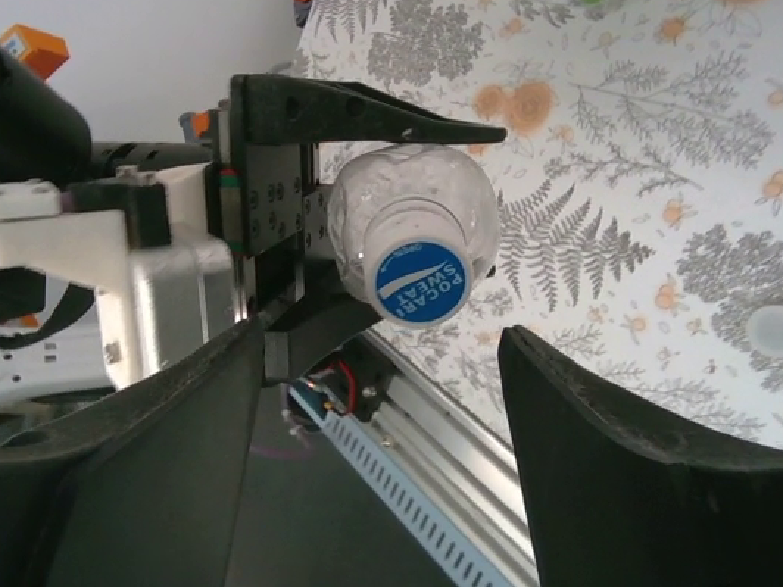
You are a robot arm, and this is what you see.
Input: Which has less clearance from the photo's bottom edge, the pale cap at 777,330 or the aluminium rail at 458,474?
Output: the aluminium rail
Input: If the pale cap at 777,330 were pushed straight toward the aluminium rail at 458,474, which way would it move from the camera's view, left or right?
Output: left
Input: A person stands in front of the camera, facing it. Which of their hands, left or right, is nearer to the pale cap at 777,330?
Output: left
